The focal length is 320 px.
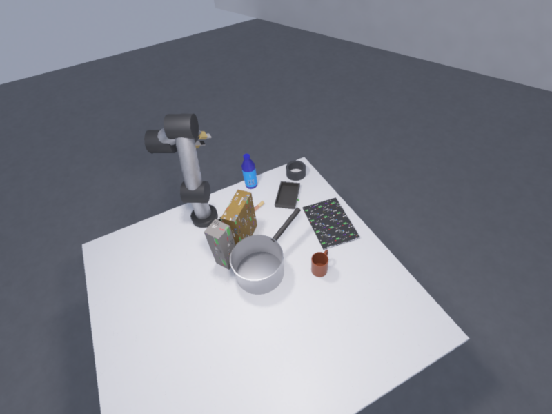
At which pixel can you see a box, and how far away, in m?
(220, 242), 1.160 m

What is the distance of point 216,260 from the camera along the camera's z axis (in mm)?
1302

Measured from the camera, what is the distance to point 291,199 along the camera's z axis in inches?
60.16

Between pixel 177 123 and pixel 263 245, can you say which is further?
pixel 263 245

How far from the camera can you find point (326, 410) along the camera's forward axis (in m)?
0.960

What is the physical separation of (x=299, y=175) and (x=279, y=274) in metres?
0.573

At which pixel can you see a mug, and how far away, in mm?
(319,261), 1276 mm

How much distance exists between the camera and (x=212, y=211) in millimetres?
1468

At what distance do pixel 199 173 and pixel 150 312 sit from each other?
56.5 centimetres

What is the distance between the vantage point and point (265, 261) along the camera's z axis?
1308 mm

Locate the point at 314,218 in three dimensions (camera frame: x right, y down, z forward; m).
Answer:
(0.170, 0.051, 1.432)

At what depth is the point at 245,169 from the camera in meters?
1.499

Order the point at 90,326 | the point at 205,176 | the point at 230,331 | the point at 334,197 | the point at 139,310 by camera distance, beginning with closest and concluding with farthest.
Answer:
the point at 230,331 → the point at 139,310 → the point at 334,197 → the point at 90,326 → the point at 205,176

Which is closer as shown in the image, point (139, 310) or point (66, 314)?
point (139, 310)

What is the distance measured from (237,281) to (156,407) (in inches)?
18.47

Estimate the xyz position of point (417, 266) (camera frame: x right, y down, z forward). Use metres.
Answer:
(0.920, 0.389, 2.099)

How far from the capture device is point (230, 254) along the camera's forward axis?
121.2 centimetres

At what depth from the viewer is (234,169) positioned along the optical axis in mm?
2855

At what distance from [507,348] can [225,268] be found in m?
1.602
